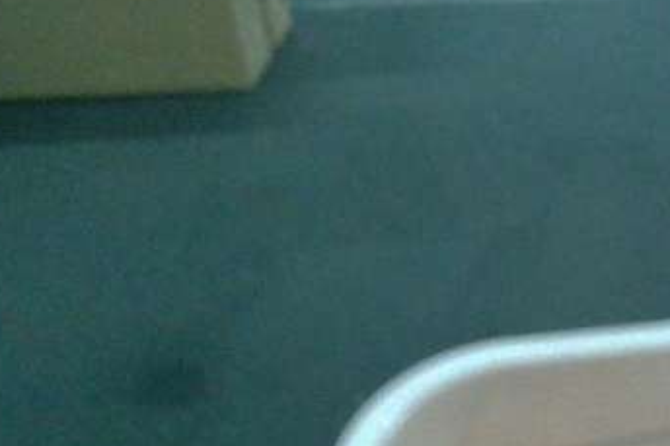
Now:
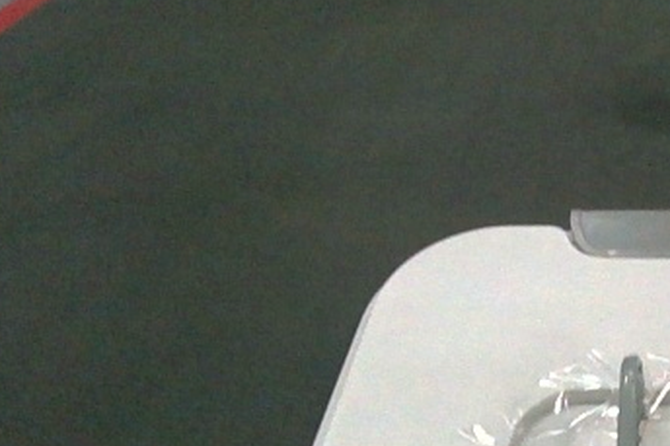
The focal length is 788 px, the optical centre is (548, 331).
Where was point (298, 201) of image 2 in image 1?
out of view
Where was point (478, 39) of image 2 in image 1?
[15, 307]
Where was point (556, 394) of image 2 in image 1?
out of view
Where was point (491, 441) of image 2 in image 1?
out of view
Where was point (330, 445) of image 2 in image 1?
out of view
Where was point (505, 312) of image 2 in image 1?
out of view
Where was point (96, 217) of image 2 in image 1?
out of view
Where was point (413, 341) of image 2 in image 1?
out of view
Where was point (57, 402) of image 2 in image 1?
out of view
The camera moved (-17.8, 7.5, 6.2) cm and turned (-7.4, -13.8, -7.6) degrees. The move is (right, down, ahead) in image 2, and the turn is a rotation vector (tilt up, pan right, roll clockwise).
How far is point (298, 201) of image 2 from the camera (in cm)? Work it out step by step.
In image 1: out of view, so can't triangulate
Depth by eye ~ 42.7 cm
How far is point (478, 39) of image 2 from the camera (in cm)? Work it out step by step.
In image 1: (15, 307)
Lens distortion: small
Without the rotation = (15, 307) rotated by (7.4, 13.8, 7.6) degrees = (264, 161)
Disparity in x = 264 - 478 = -214 px
Pixels from centre = 264 - 548 = -284 px
Depth = (focal length * move right - pixels from centre * move ahead) / disparity = (788 * (-17.8) - (-284) * 6.2) / (-214) = (-14026.4 - (-1760.8)) / (-214) = -12265.6 / (-214) = 57.3 cm
